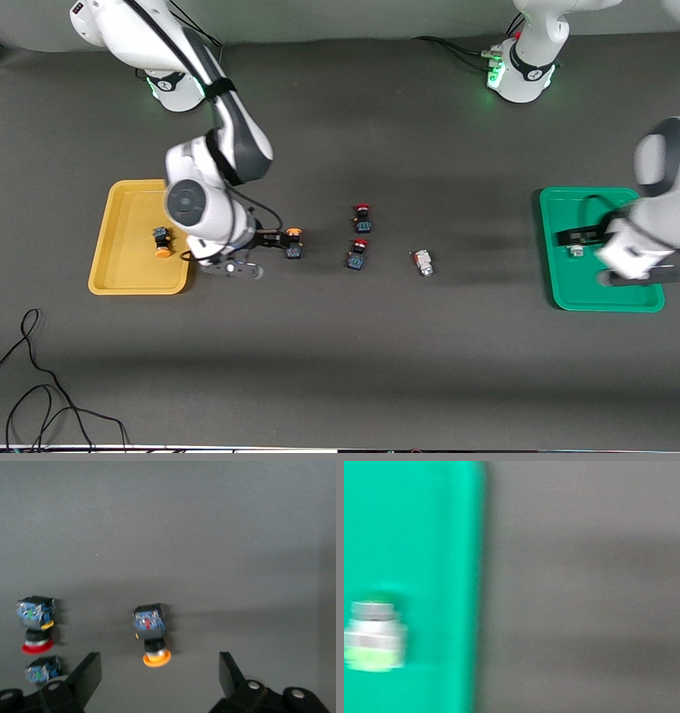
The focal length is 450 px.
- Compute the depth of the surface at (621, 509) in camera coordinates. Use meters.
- 0.352 m
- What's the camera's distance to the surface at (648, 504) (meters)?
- 0.349 m
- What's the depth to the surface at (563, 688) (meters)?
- 0.406 m
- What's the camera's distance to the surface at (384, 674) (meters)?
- 0.420 m
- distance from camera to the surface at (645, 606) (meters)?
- 0.374 m
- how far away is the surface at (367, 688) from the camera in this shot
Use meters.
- 0.426 m
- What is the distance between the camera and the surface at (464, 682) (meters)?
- 0.382 m
